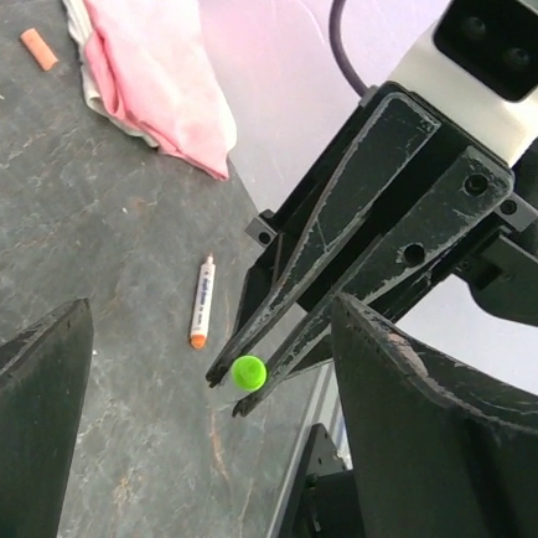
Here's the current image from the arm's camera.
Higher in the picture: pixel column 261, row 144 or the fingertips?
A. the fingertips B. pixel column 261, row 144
B
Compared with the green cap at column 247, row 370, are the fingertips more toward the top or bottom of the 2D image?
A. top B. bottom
A
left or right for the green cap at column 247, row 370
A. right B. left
A
